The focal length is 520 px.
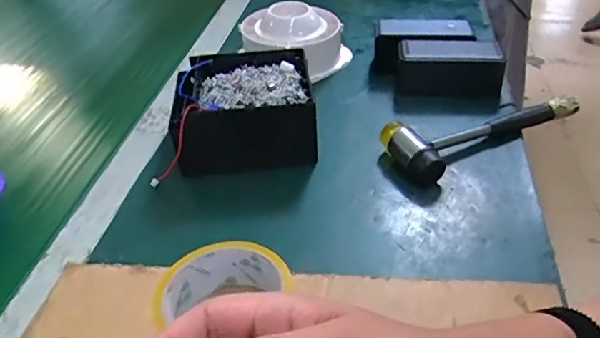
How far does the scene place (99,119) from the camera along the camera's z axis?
1196 millimetres

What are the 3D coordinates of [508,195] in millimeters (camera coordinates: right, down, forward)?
(205, 26, 482)

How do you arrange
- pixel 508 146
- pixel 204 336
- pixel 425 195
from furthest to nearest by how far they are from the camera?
pixel 508 146, pixel 425 195, pixel 204 336

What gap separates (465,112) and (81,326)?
0.456 meters

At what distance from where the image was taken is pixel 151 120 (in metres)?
0.631

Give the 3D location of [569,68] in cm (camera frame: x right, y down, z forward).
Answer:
(113.6, -42.8, 206.9)

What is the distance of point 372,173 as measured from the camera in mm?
519

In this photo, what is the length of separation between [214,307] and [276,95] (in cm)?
31.1

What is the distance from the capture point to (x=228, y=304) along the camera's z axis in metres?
0.254

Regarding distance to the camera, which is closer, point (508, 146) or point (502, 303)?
point (502, 303)

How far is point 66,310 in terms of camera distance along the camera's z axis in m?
0.407

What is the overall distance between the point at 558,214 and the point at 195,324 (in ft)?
4.759

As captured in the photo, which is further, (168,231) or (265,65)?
(265,65)

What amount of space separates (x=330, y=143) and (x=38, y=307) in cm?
31.0

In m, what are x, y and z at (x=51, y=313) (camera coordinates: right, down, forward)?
(-0.183, 0.108, 0.408)

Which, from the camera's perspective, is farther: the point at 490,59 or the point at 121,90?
the point at 121,90

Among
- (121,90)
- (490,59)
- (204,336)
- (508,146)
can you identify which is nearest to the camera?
(204,336)

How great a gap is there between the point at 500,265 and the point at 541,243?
46mm

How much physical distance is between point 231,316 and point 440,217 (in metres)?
0.267

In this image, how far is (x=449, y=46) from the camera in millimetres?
629

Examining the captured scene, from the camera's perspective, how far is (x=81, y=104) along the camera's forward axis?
3.875 ft

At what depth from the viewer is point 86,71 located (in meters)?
1.233

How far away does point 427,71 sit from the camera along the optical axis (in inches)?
24.98
